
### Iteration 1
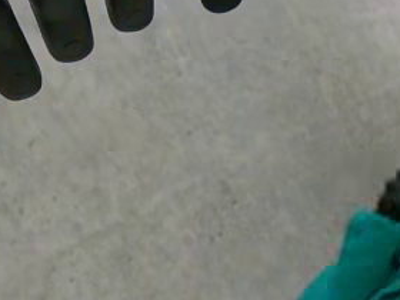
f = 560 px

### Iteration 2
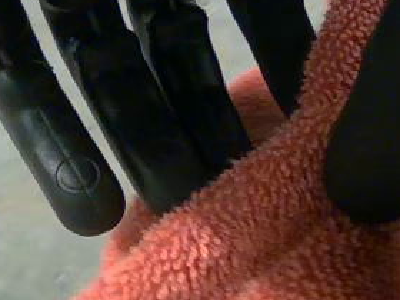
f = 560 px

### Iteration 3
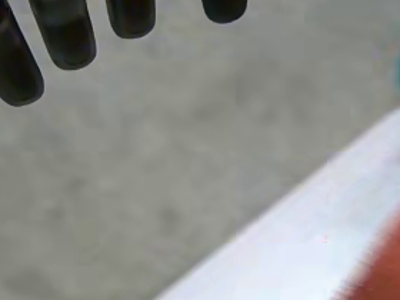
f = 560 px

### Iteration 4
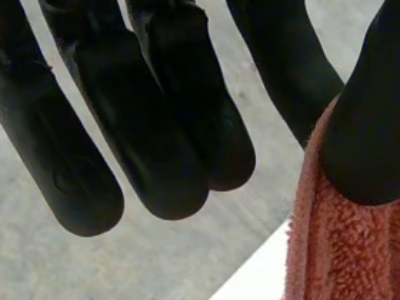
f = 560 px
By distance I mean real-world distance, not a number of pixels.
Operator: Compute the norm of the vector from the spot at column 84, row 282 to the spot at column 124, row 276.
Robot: 5 cm.
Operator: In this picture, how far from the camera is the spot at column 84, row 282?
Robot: 65 cm.
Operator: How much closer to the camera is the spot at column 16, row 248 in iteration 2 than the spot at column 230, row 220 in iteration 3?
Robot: 31 cm.
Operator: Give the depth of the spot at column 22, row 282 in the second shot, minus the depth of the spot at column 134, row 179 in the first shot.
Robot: -43 cm.
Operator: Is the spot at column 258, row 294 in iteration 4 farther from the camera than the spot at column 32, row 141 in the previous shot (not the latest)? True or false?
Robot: False.
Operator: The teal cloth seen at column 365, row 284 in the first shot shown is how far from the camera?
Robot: 52 cm.
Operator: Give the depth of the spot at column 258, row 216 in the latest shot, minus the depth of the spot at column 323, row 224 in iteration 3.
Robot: 12 cm.
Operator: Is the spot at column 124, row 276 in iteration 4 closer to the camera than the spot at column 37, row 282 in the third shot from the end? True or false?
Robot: False.
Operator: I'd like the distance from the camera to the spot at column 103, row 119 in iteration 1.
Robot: 86 cm.
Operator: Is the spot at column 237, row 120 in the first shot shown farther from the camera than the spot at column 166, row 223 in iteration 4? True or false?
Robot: True.
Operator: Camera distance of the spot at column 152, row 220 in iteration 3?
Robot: 69 cm.
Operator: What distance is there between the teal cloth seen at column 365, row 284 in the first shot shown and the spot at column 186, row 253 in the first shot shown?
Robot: 39 cm.
